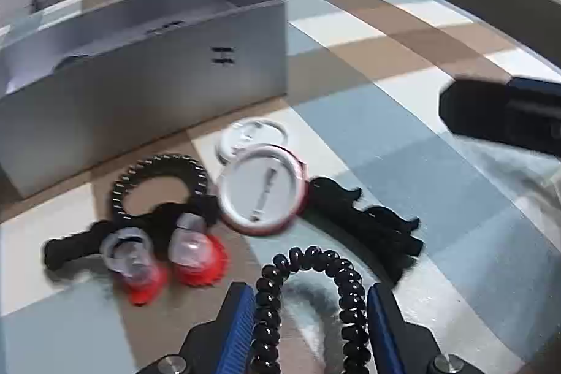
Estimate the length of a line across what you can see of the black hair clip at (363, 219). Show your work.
True size: about 5.6 cm
Opposite edges: (311, 180), (414, 257)
Size in pixels = sqrt((414 - 311)^2 + (257 - 180)^2) = 129 px
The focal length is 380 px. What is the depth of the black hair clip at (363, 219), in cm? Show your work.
Distance from the camera = focal length * true size / size in pixels = 380 * 5.6 / 129 = 16.5 cm
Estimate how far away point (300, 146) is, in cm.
20.4
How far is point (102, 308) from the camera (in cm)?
13.8
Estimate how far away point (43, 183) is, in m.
0.177
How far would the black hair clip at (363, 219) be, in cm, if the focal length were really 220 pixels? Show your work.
Distance from the camera = focal length * true size / size in pixels = 220 * 5.6 / 129 = 9.6 cm
